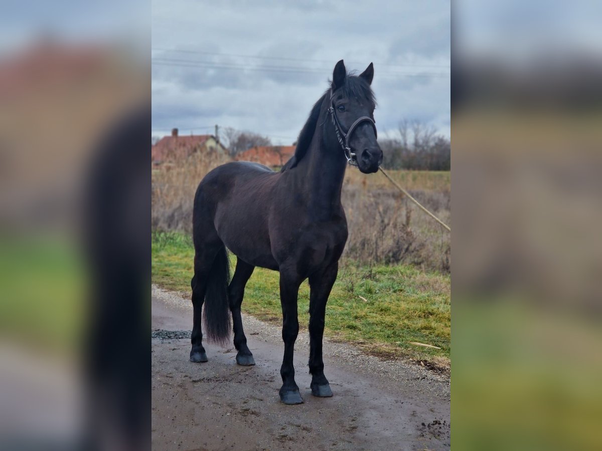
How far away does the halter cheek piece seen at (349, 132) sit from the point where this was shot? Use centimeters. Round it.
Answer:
~458 cm
